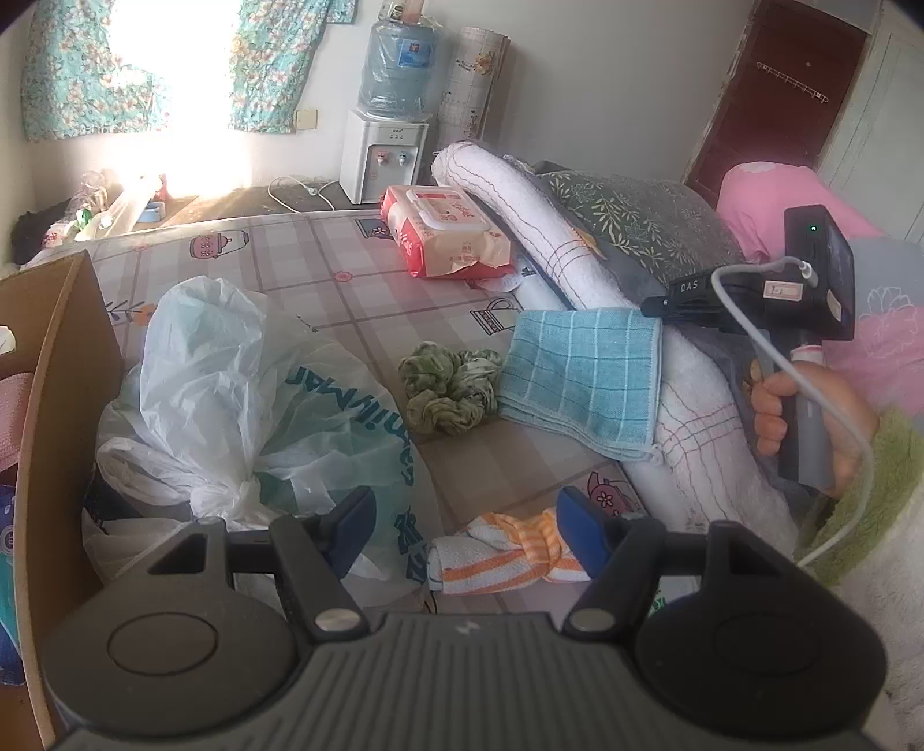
Compare the knotted orange-striped white cloth with the white blanket @ (720, 480): which one is closer to the camera?

knotted orange-striped white cloth

What's the spatial distance between the blue checked towel @ (582, 374) and the white blanket @ (720, 480) in cm?

15.6

Give me the width of the blue checked towel, please. (in cm)

13.7

